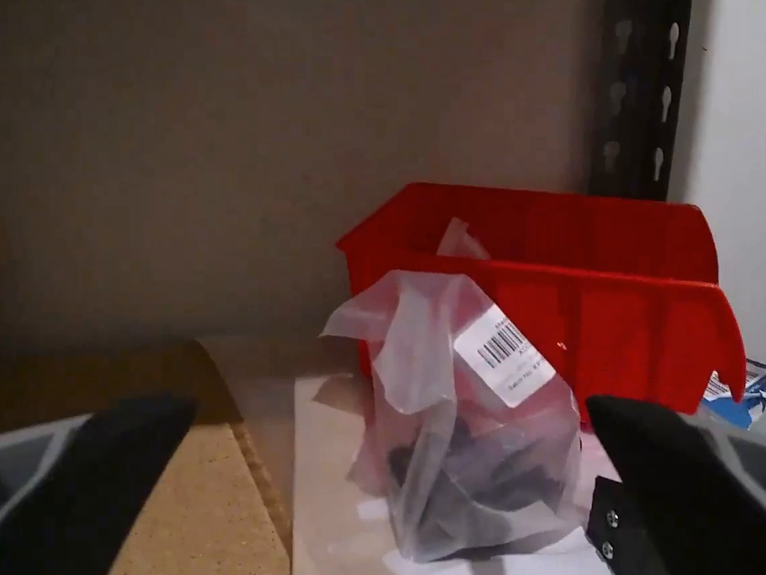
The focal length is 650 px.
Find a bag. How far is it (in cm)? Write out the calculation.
Location: (477, 424)
Edges: (416, 272), (513, 549)
Size in pixels = sqrt((513 - 416)^2 + (549 - 272)^2) = 293 px
Actual size ≈ 9.7 cm
Depth = focal length * actual size / size in pixels = 650 * 9.7 / 293 = 21.5 cm
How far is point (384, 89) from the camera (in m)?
0.393
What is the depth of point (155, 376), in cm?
38.6
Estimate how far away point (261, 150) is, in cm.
39.5
